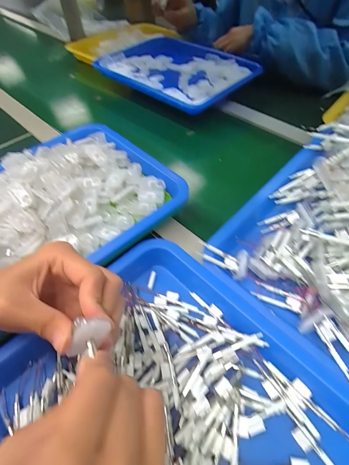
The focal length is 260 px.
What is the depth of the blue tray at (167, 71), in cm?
63.3
